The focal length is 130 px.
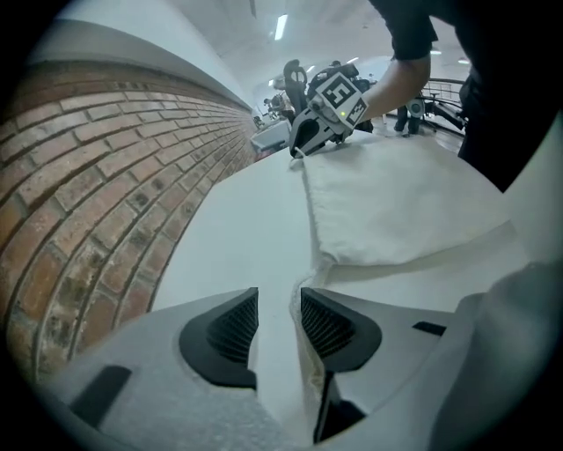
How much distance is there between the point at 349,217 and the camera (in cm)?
13.4

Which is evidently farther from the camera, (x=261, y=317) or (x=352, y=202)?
(x=352, y=202)

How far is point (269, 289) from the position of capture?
13.3 cm

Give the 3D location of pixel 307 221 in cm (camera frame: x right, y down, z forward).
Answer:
(3.7, 0.1, 18.0)

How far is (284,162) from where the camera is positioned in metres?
0.38

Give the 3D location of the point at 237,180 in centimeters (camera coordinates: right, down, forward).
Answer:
(-15.3, -14.6, 45.1)

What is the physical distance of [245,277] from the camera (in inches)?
6.10

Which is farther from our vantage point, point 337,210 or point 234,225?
point 234,225

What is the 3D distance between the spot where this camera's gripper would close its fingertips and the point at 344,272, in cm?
5.2

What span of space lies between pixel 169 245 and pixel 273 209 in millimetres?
288

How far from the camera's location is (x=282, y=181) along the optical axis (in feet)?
0.97

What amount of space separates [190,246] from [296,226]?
0.813ft

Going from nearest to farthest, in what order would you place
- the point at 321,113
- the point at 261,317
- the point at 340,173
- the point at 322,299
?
the point at 322,299
the point at 261,317
the point at 340,173
the point at 321,113

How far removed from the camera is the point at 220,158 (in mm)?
716

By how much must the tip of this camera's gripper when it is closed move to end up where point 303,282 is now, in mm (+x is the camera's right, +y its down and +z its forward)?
(14, 8, 14)

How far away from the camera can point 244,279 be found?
15.4 cm

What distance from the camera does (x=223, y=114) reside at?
105.6 cm

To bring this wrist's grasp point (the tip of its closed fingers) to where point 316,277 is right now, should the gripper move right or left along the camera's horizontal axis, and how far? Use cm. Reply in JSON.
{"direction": "right", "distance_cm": 2.6}

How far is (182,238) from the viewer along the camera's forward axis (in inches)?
12.49

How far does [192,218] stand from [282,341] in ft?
1.41

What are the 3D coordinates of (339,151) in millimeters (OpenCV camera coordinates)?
(125, -150, 252)

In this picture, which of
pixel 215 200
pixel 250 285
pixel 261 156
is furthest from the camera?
pixel 261 156

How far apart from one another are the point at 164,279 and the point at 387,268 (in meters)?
0.38

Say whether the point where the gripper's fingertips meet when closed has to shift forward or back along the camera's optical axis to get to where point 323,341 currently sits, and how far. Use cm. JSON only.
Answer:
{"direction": "back", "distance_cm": 3.4}

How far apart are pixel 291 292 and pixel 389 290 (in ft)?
0.29

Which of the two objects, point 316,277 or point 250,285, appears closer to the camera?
point 316,277

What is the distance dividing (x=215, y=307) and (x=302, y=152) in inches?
12.03
